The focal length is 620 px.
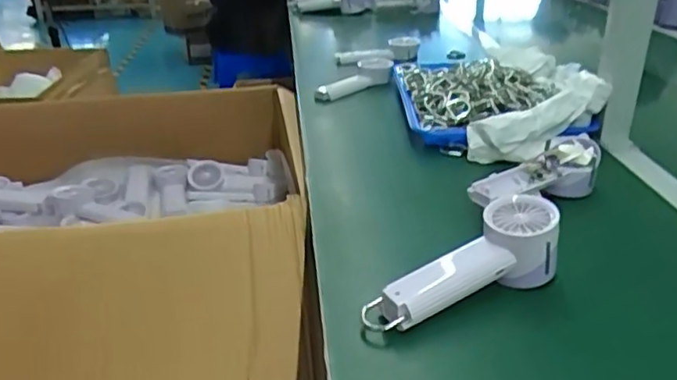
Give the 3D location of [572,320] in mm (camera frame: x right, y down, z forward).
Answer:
(197, 110, 518)

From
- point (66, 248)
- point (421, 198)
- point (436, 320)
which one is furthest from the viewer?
point (421, 198)

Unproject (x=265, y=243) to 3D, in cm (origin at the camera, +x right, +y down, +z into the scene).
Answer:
(-8.5, 6.2, 72.0)

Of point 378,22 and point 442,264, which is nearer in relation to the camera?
point 442,264

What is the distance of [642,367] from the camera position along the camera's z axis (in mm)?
478

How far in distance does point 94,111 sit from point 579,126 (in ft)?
2.56

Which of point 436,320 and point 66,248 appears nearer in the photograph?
point 436,320

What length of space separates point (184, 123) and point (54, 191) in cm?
24.1

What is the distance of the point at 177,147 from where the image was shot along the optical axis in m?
1.13

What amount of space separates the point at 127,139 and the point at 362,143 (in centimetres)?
46.5

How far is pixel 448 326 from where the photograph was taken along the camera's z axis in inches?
19.76

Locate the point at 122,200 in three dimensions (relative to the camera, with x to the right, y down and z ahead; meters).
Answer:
(-0.375, 0.018, 1.071)

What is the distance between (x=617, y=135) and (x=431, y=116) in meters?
0.25

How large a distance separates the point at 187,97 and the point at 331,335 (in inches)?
24.75

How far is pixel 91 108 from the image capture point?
1.06m

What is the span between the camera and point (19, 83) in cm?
186.6

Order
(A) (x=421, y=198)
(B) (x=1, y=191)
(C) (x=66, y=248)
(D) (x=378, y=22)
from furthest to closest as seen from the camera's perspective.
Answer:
1. (D) (x=378, y=22)
2. (B) (x=1, y=191)
3. (A) (x=421, y=198)
4. (C) (x=66, y=248)

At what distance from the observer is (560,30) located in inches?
82.73

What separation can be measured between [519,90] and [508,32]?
200.9 centimetres

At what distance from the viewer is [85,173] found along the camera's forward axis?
3.611 feet

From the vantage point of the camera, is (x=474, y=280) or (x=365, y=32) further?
(x=365, y=32)

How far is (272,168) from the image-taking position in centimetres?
115.6

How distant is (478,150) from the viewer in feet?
2.57
